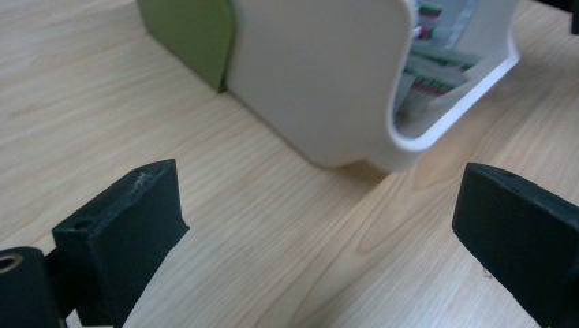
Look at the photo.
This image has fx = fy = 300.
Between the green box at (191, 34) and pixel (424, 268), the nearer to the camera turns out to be pixel (424, 268).
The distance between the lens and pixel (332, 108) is 15 cm.
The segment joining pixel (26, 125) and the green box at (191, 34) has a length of 13 cm.
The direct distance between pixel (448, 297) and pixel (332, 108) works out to 11 cm.
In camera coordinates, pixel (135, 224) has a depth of 7 cm.
